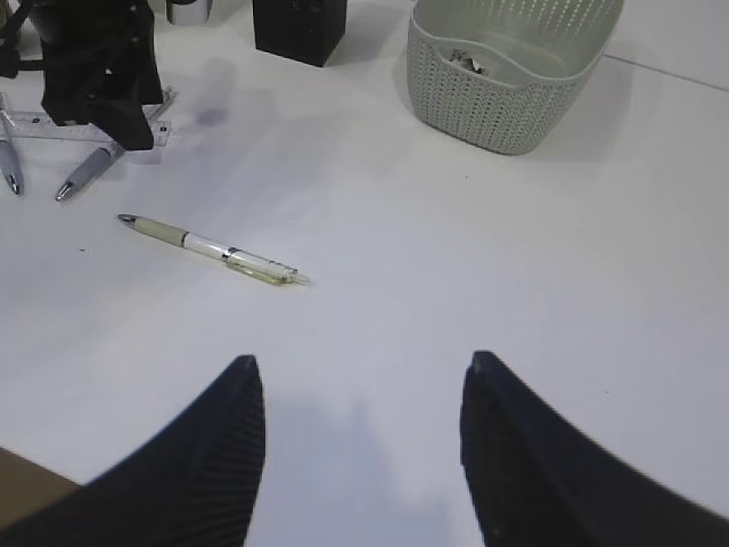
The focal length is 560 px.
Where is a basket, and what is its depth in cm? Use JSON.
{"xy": [499, 67], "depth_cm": 43.9}
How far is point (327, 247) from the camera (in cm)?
41.9
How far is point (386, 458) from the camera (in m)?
0.330
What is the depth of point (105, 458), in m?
0.318
